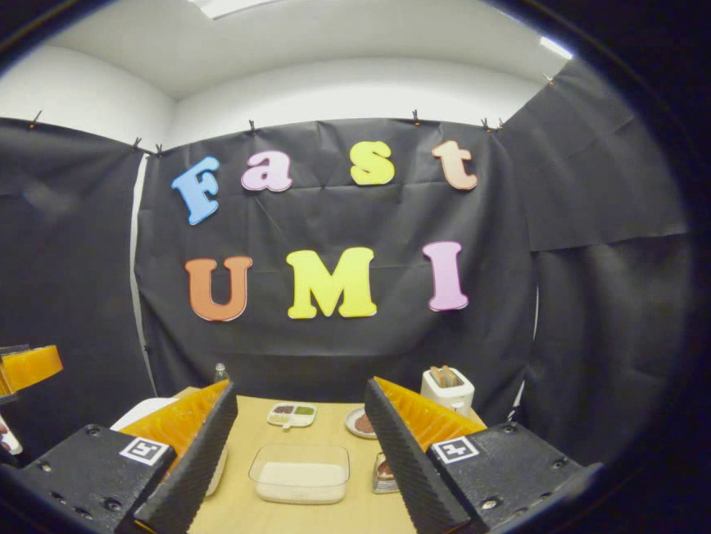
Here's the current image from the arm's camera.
[request] Looking at this photo, what's the depth of point x=320, y=357 in centimetres? A rough figure will do. Answer in a sentence.
[reply] The camera is 101 cm from point x=320, y=357.
[request] please estimate depth for point x=448, y=269
(in centimetres) A rough figure will do. Tell me briefly.
[reply] Approximately 107 cm.
[request] Give me the depth of point x=422, y=171. (in centimetres) A rough figure will do. Answer in a sentence.
[reply] The camera is 115 cm from point x=422, y=171.
[request] Could you estimate how far point x=238, y=394 is from the camera in centimetres? A rough figure will do. Tell me briefly.
[reply] Roughly 97 cm from the viewpoint.
[request] Please determine how far apart point x=304, y=197 and point x=331, y=379 are. (in centimetres) A rough figure will do. Tell me briefly.
[reply] About 90 cm, straight-line.
[request] What's the camera's distance to point x=304, y=197 in centimetres? A rough figure will do. Answer in a sentence.
[reply] I'd say 111 cm.
